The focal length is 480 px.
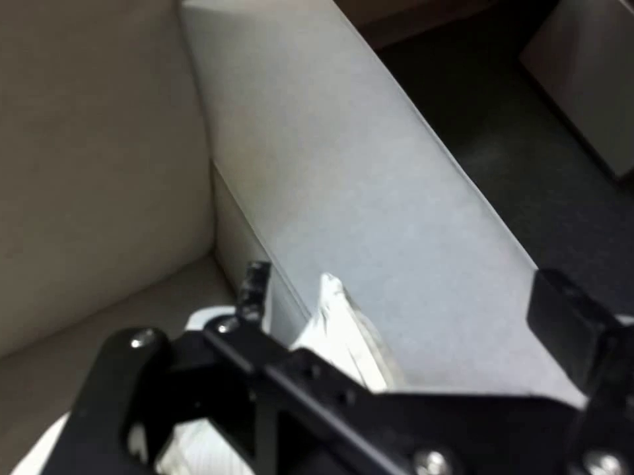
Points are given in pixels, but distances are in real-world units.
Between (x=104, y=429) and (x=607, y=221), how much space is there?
4.310ft

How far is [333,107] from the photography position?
1.780ft

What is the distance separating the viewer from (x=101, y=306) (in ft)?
1.628

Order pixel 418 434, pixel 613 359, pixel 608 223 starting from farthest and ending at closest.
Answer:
pixel 608 223 > pixel 613 359 > pixel 418 434

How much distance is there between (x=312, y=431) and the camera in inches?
3.24

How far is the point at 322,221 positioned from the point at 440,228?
0.125 meters

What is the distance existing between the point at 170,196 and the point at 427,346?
0.274m

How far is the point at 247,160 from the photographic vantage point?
19.31 inches

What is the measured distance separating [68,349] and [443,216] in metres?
0.409

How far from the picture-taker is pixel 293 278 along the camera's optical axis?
448mm

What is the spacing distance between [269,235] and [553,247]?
2.893 feet

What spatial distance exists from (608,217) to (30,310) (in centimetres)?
122.1

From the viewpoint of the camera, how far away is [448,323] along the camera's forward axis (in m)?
0.455

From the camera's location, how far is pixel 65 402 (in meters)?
0.463

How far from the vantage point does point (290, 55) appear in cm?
55.5

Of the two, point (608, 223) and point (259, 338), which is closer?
point (259, 338)

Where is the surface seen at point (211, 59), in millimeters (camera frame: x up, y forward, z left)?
(194, 524, 115)

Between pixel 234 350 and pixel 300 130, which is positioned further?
pixel 300 130

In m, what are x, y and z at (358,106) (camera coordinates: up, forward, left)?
(0.149, 0.554, -0.046)

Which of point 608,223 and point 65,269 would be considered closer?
point 65,269

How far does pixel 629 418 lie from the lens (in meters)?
0.082

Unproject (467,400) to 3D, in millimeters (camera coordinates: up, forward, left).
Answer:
(-32, 95, -29)

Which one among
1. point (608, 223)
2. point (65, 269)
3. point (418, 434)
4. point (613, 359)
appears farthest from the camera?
point (608, 223)
